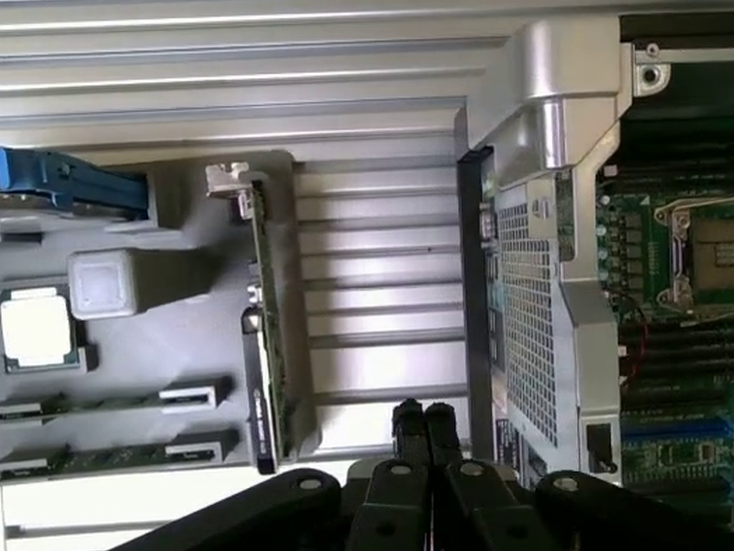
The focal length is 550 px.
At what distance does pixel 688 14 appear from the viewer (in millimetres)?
207

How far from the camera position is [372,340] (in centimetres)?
37.9

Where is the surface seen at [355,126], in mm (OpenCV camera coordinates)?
(-7, -101, 371)

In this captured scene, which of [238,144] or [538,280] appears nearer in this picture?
[538,280]

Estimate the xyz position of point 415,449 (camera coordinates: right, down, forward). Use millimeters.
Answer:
(11, 40, 125)

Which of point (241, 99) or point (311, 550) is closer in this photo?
point (311, 550)

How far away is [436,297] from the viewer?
0.375 meters

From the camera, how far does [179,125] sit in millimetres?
372

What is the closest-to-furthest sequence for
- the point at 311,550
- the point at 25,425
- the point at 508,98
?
the point at 311,550
the point at 508,98
the point at 25,425

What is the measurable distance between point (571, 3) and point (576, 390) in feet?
0.919

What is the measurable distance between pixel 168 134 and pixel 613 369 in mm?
309

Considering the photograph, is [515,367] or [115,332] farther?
[115,332]

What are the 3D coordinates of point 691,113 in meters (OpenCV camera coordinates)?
(0.212, -0.105, 0.349)

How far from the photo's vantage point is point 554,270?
0.231m

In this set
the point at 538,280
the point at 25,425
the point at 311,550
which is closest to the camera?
the point at 311,550

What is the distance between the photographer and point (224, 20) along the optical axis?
0.369 m

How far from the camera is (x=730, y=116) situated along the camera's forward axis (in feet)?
1.159

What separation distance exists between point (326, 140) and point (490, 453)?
0.777ft

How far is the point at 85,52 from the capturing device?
1.213 feet

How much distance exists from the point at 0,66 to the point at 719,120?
1.585 feet

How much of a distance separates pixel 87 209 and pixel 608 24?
0.825 ft

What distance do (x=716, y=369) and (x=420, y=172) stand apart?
241 millimetres

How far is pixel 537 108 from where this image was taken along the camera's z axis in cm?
22.0
